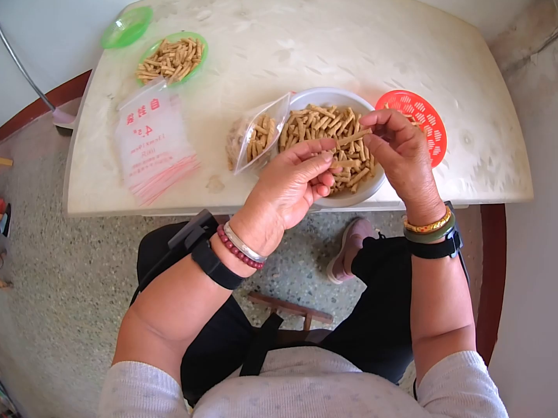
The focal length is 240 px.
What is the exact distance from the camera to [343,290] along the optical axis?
822 mm

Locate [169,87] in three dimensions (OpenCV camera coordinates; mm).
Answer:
(-207, -228, 376)

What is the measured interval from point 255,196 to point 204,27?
493 millimetres

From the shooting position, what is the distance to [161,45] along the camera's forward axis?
38.8 centimetres

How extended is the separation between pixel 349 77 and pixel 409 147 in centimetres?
29.7

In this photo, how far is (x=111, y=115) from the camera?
0.405 m

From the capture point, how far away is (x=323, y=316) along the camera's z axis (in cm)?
78.6

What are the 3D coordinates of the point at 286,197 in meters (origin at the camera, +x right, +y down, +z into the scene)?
(0.008, -0.012, 0.256)

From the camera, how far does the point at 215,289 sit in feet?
0.824

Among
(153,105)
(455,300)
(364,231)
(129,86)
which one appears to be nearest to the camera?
(455,300)

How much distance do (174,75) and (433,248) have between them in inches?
20.13

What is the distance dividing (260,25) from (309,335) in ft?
2.376

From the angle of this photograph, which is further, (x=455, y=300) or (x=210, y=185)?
(x=210, y=185)

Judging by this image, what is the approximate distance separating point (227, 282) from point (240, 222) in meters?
0.071

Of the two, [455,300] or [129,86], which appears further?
[129,86]

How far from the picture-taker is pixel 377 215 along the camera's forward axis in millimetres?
873

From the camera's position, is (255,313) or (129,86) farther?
(255,313)

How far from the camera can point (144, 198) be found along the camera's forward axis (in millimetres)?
393

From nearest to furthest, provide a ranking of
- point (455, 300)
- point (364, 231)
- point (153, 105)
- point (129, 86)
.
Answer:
1. point (455, 300)
2. point (153, 105)
3. point (129, 86)
4. point (364, 231)

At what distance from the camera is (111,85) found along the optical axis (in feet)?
1.377

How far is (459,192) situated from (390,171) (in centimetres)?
33.4

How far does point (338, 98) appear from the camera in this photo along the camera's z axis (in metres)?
0.378

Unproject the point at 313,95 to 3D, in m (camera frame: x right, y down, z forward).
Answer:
(0.058, -0.195, 0.376)
